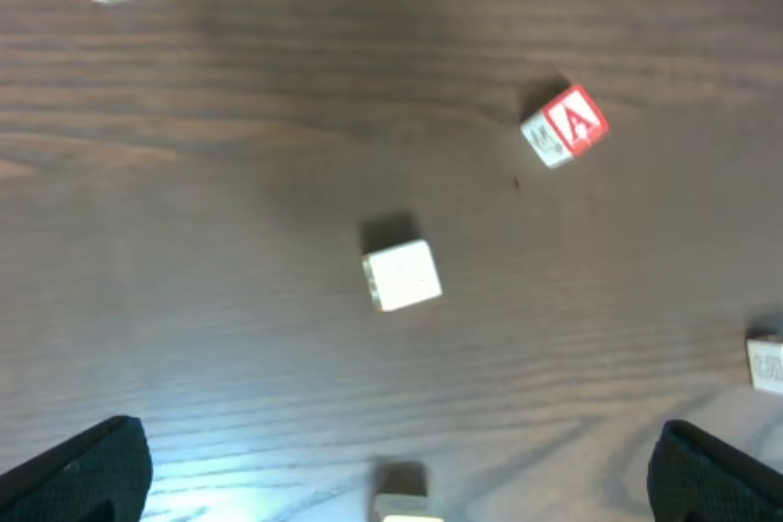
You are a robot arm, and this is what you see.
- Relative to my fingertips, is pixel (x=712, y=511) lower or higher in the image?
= Lower
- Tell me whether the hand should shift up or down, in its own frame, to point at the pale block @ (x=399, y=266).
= Down
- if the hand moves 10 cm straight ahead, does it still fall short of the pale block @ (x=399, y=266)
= Yes
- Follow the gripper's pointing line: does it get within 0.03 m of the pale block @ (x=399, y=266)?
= No
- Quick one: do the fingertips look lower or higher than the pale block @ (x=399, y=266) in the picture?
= Lower
